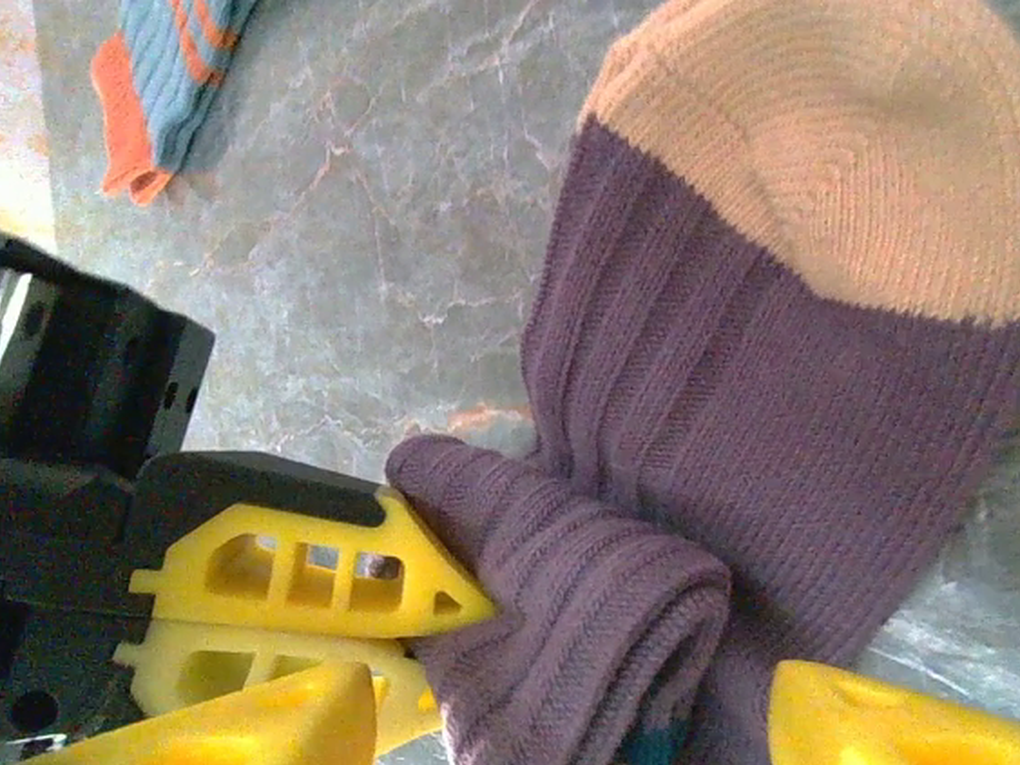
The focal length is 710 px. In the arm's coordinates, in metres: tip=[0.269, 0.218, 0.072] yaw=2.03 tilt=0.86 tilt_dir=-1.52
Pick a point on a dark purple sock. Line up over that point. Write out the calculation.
Dark purple sock: at (743, 417)
Where the gripper would land: (704, 631)
Gap right in the picture ~ -0.006 m, ignoring height (the point only appears right of the landing spot because of the viewpoint)
Gap up in the picture ~ 0.032 m
Picture right, in the arm's axes = (cos(yaw), sin(yaw)) = (cos(2.03), sin(2.03)) = (-0.443, 0.896)
Picture up, in the arm's axes = (-sin(yaw), cos(yaw)) = (-0.896, -0.443)
Move = gap right * picture right + gap up * picture up = -0.006 * (-0.443, 0.896) + 0.032 * (-0.896, -0.443) = (-0.026, -0.020) m
Target = tip + move = (0.269, 0.218) + (-0.026, -0.020) = (0.243, 0.198) m
Distance to move = sqrt((-0.026)**2 + (-0.020)**2) = 0.033 m
Already lined up (within 0.02 m)? 0.033 >= 0.02, so no
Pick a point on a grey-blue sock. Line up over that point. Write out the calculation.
Grey-blue sock: at (165, 73)
Where the gripper would land: (704, 631)
Gap right in the picture ~ -0.279 m
Gap up in the picture ~ 0.153 m
Picture right, in the arm's axes = (cos(yaw), sin(yaw)) = (cos(2.03), sin(2.03)) = (-0.443, 0.896)
Picture up, in the arm's axes = (-sin(yaw), cos(yaw)) = (-0.896, -0.443)
Move = gap right * picture right + gap up * picture up = -0.279 * (-0.443, 0.896) + 0.153 * (-0.896, -0.443) = (-0.013, -0.318) m
Target = tip + move = (0.269, 0.218) + (-0.013, -0.318) = (0.256, -0.100) m
Distance to move = sqrt((-0.013)**2 + (-0.318)**2) = 0.318 m
Already lined up (within 0.02 m)? 0.318 >= 0.02, so no
